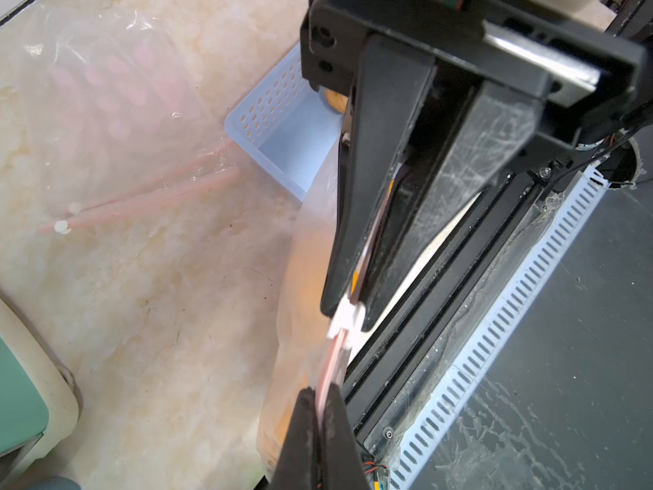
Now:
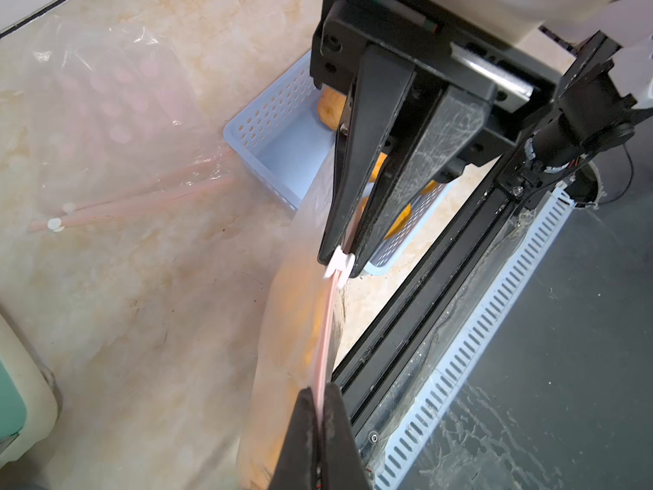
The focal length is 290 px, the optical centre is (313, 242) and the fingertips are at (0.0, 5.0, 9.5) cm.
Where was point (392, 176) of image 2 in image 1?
[410, 199]
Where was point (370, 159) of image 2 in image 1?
[379, 187]
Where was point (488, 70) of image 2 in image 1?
[536, 54]
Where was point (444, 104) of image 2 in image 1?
[477, 107]
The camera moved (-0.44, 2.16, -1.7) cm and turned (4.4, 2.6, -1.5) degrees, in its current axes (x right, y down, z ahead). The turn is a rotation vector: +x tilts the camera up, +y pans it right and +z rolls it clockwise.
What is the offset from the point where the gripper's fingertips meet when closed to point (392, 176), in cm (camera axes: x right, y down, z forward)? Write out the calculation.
In image 1: (410, 199)
Lens distortion: small
Corrected for the turn = (410, 199) rotated by (-4.4, -2.6, 1.5) degrees = (396, 224)
Parallax in y = 224 - 176 = 48 px
Pixels from centre = 224 - 242 = -18 px
Depth = (focal length × move down - pixels from centre × move ahead) / parallax = (290 × 2.16 - (-18) × (-1.7)) / 48 = (626.4 - 30.6) / 48 = 595.8 / 48 = 12.4 cm
Right of the camera ≈ 3.3 cm
Down from the camera ≈ -2.6 cm
Offset = (right, down, depth) - fingertips = (3.3, -2.6, 12.4) - (0.0, 5.0, 9.5) = (3.3, -7.6, 2.9) cm
Would closing now pinch that exact spot? no
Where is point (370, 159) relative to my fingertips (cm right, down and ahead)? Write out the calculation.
In image 1: (379, 187)
Lens distortion: small
Corrected for the turn = (379, 187) rotated by (-4.4, -2.6, 1.5) degrees = (366, 212)
Parallax in y = 212 - 159 = 53 px
Pixels from centre = 212 - 242 = -30 px
Depth = (focal length × move down - pixels from centre × move ahead) / parallax = (290 × 2.16 - (-30) × (-1.7)) / 53 = (626.4 - 51) / 53 = 575.4 / 53 = 10.9 cm
Right of the camera ≈ 2.1 cm
Down from the camera ≈ -2.9 cm
Offset = (right, down, depth) - fingertips = (2.1, -2.9, 10.9) - (0.0, 5.0, 9.5) = (2.1, -7.9, 1.4) cm
Would closing now pinch that exact spot? no
